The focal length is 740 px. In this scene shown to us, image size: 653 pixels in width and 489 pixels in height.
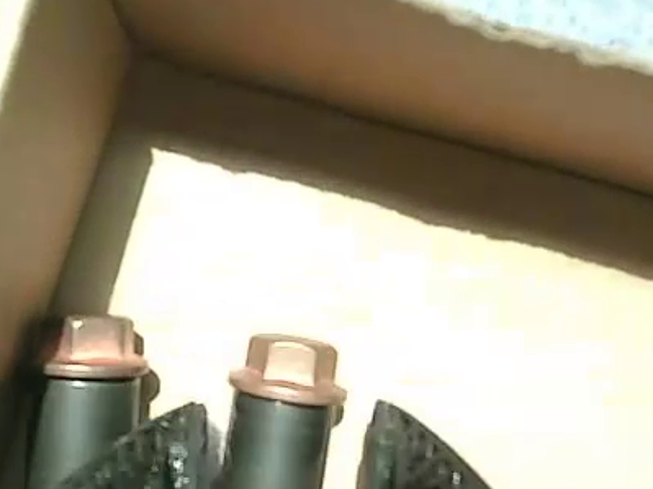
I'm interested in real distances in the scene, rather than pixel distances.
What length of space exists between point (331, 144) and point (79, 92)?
5.0cm

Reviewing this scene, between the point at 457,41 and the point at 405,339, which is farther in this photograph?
the point at 405,339

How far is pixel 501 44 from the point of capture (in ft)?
0.345

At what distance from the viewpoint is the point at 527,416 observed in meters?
0.146

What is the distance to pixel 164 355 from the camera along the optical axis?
13.5cm

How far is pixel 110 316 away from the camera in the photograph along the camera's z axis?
122 mm

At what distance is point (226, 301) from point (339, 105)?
0.140 ft

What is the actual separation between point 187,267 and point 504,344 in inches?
2.49

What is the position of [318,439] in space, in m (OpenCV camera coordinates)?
(-0.001, 0.034, 0.127)

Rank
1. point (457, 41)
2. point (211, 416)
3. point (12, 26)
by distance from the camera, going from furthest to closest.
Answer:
point (211, 416)
point (457, 41)
point (12, 26)

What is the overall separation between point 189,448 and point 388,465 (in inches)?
1.25

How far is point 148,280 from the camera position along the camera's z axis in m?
0.136

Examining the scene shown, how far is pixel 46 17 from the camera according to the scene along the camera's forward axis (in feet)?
0.303

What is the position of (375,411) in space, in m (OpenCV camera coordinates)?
(0.009, 0.031, 0.137)

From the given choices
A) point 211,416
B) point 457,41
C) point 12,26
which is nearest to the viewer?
point 12,26

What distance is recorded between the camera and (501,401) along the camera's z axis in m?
0.145

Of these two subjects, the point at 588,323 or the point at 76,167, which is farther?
the point at 588,323

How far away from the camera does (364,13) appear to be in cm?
10.4

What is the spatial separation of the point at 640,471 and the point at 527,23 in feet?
0.298

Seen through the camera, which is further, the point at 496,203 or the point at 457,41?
the point at 496,203

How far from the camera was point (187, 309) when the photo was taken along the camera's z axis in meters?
0.137

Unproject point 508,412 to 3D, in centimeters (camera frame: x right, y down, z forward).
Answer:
(3.5, 3.3, 14.5)

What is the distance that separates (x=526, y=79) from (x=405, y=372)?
58 mm
